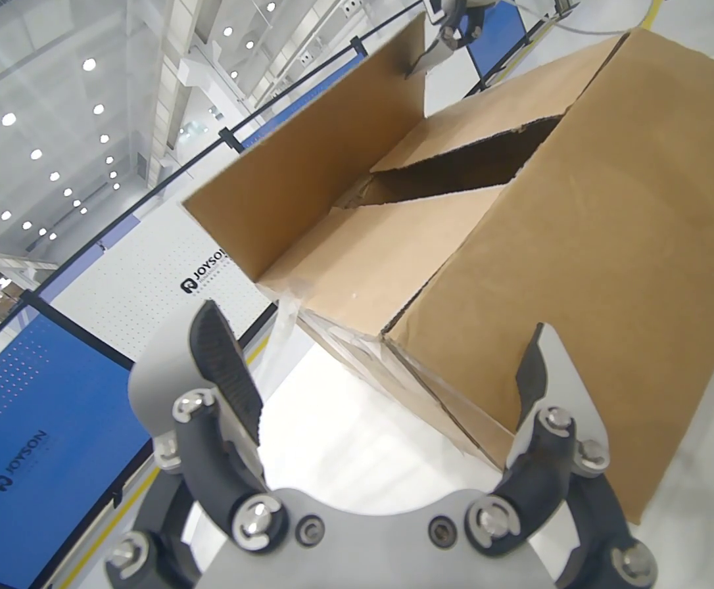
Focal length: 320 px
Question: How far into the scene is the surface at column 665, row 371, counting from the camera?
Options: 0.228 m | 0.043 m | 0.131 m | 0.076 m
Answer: 0.131 m

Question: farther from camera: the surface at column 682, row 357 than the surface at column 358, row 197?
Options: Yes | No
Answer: No

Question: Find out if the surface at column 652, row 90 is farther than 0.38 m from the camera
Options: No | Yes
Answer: No

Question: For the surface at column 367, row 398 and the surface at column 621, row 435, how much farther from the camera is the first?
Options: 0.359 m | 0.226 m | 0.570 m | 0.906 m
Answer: 0.226 m

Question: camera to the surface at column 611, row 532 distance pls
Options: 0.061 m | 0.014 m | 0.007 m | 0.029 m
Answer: 0.061 m

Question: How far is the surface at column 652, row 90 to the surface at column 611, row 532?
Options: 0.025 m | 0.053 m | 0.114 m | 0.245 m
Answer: 0.245 m

